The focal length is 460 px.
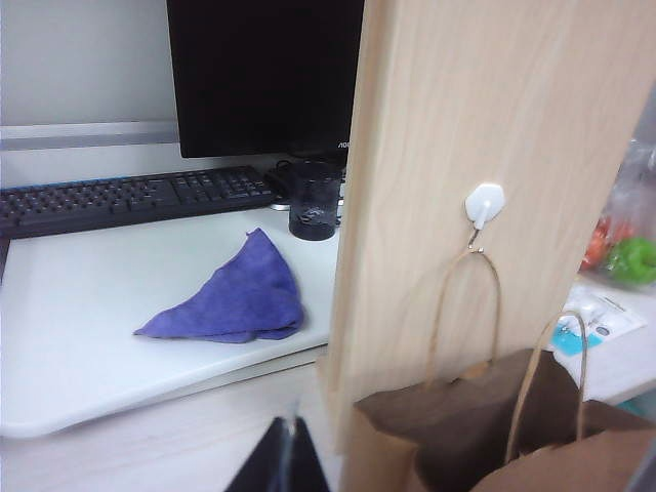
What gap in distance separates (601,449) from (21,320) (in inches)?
21.71

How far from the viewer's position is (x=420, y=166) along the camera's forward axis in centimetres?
31.3

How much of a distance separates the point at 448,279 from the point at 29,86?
0.690 m

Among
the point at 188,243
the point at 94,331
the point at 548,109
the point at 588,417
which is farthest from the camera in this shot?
the point at 188,243

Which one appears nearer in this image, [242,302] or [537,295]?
[537,295]

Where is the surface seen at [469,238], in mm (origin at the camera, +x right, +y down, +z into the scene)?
(100, -7, 351)

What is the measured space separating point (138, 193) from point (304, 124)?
28.1 cm

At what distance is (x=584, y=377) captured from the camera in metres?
0.568

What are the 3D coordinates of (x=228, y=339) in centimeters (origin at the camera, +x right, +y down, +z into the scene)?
(-11.3, 9.7, 48.6)

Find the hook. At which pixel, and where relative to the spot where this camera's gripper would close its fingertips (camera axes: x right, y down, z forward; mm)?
(482, 210), offset (114, -64, 241)

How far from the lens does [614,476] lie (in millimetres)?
353

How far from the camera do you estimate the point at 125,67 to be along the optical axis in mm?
734

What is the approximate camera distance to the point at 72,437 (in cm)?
44.1

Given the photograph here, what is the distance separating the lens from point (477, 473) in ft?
1.345

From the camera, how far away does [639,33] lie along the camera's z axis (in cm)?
30.5

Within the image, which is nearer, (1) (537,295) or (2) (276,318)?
(1) (537,295)

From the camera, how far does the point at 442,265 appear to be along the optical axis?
1.174 ft

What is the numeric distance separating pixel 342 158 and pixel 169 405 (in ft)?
1.805
